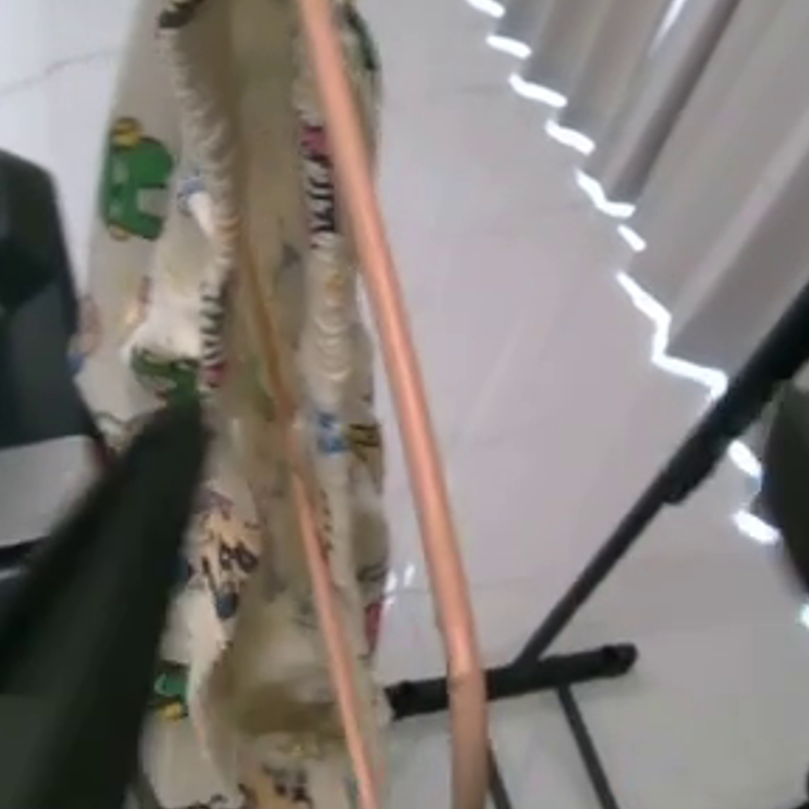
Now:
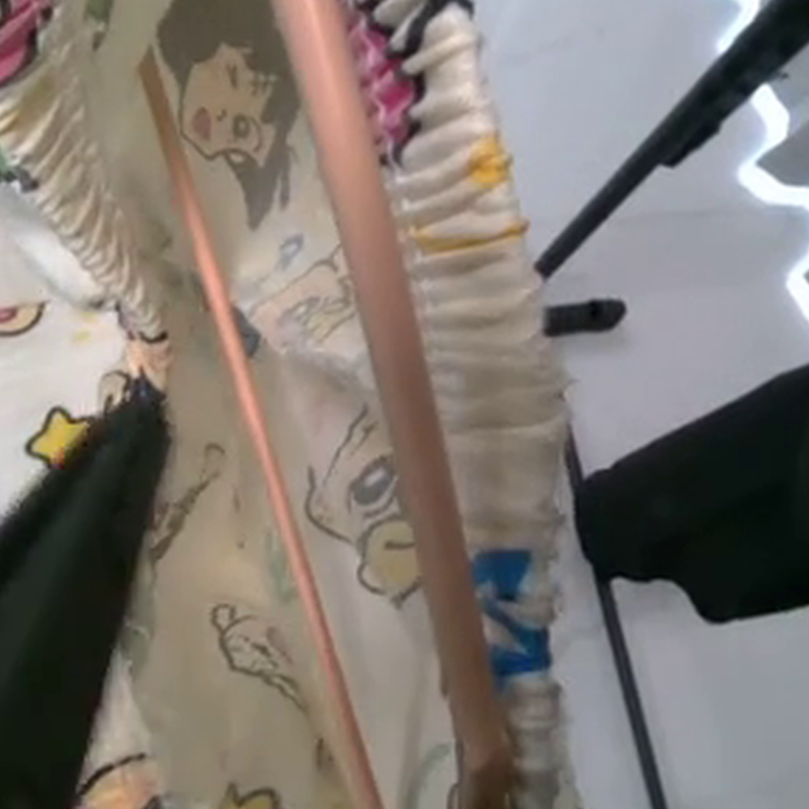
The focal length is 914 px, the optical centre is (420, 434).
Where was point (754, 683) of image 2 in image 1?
out of view
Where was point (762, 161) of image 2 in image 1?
[745, 508]
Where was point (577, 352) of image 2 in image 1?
[593, 697]
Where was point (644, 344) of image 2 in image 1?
[658, 685]
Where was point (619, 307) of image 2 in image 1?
[631, 651]
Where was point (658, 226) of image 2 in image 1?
[663, 570]
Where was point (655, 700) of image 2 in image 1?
out of view
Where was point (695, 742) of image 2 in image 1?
out of view
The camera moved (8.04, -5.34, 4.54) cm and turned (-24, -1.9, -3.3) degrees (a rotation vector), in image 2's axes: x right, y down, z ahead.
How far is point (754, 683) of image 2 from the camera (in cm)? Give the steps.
In image 1: out of view, so can't triangulate
Depth by eye ~ 122.4 cm
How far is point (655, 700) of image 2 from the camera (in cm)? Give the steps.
In image 1: out of view, so can't triangulate
Depth by eye ~ 118.2 cm
